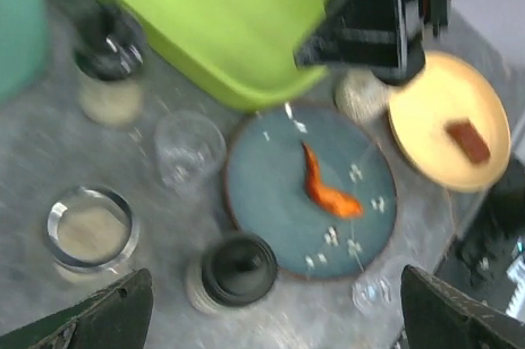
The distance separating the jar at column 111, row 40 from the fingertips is 0.309 m.
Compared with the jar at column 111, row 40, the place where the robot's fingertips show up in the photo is lower.
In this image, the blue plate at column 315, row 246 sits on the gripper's right.
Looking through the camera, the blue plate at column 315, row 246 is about 0.499 m away.
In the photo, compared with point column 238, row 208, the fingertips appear lower.
